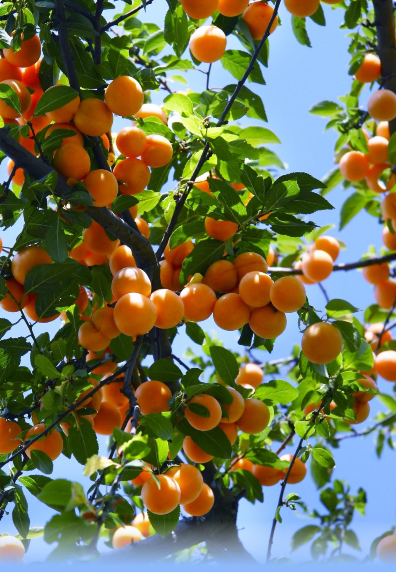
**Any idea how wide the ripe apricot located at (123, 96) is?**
3.4 centimetres

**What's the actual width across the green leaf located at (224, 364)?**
2.0 centimetres

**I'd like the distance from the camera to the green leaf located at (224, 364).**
74.1 centimetres

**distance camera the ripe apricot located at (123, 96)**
68.8 centimetres

